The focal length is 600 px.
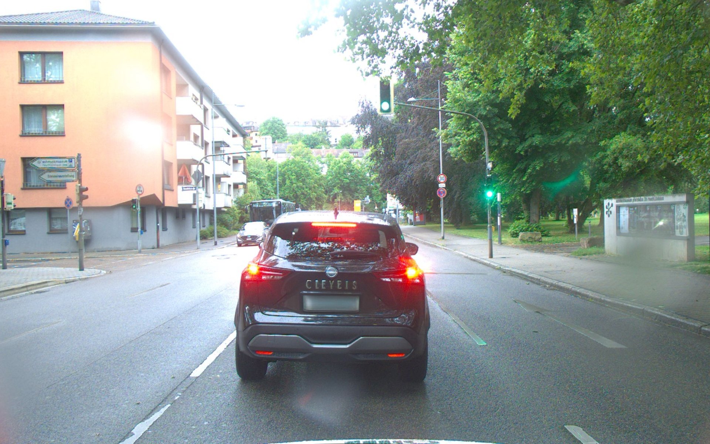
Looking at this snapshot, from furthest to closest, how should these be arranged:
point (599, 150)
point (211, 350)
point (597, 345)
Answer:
point (599, 150) > point (597, 345) > point (211, 350)

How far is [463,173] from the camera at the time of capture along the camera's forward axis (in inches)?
2150

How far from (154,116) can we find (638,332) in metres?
30.2

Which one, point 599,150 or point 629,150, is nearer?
point 629,150

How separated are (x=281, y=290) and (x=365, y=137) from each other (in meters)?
61.4

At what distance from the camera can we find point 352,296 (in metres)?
5.13

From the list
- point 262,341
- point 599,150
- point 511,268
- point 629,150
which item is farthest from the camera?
point 599,150

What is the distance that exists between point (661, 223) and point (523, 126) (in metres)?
17.4

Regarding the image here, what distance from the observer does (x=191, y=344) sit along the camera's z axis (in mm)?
7452

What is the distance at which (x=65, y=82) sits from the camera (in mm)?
32978

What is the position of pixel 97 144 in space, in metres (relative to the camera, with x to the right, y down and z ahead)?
(-14.59, -3.93, 33.14)

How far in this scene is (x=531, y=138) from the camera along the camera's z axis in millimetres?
32610

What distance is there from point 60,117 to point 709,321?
33711 mm

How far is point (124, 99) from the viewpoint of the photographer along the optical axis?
33.3 m

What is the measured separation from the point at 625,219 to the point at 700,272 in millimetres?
6139

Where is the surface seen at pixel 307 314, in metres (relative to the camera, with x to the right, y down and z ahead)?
(-0.46, 0.78, 5.09)

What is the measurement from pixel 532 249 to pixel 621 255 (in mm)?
7287

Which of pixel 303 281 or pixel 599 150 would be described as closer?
pixel 303 281

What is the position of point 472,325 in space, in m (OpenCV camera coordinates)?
(1.67, 1.53, 8.96)

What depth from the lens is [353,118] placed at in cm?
6418

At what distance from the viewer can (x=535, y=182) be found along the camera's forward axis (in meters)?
33.0

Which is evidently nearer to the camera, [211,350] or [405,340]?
[405,340]

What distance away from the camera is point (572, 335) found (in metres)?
8.25
